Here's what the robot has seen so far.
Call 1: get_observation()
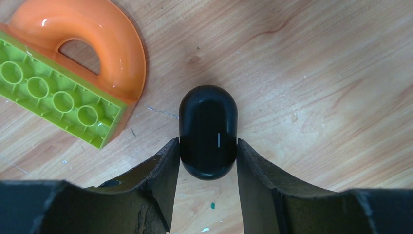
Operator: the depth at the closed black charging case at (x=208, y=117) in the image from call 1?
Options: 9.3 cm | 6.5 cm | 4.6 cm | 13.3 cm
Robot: 13.3 cm
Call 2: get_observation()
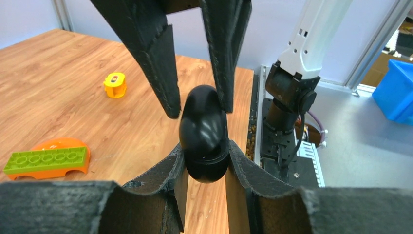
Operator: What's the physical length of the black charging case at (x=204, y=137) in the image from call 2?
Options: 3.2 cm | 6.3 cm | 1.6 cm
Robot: 6.3 cm
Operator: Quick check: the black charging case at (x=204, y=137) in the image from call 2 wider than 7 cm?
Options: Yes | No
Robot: No
